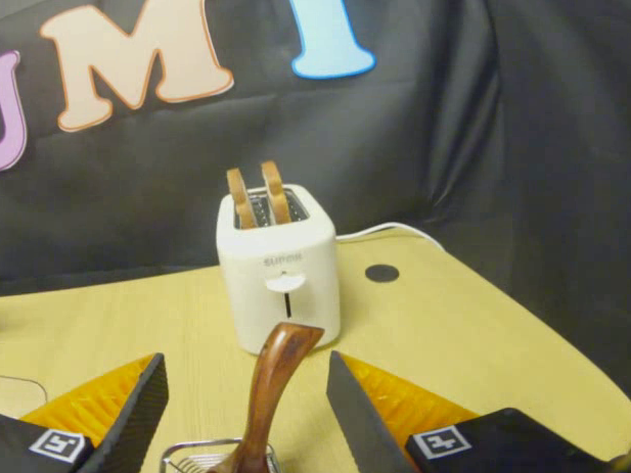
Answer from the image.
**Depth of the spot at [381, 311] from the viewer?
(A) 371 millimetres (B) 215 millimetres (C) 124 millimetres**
(A) 371 millimetres

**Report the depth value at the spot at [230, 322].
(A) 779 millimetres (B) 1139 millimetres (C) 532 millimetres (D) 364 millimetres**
(D) 364 millimetres

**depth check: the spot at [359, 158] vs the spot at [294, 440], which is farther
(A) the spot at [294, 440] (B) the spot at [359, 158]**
(B) the spot at [359, 158]

